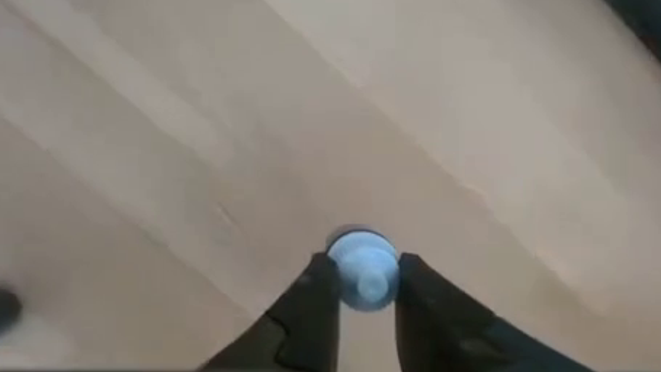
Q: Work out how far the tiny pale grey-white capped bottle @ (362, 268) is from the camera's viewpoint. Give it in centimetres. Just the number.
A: 9.8
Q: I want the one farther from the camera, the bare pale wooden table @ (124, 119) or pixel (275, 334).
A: bare pale wooden table @ (124, 119)
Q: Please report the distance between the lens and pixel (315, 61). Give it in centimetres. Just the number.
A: 18.1
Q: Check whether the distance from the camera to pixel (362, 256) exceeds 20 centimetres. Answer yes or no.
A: no
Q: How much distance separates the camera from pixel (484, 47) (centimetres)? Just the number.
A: 19.2
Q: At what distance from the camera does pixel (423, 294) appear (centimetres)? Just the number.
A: 8.2
